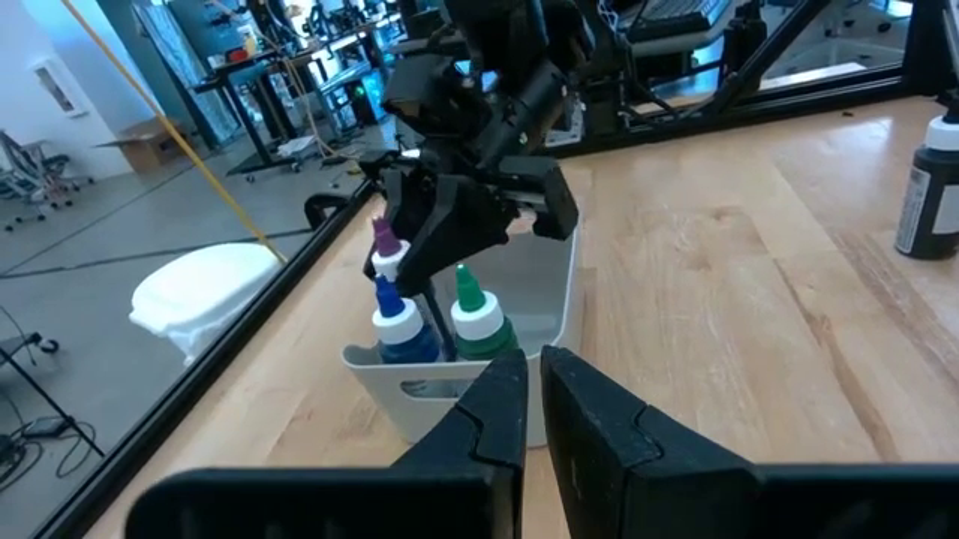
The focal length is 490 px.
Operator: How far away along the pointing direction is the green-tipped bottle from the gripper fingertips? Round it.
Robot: 14 centimetres.
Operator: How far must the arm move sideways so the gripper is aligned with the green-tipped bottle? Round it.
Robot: 1 centimetre left.
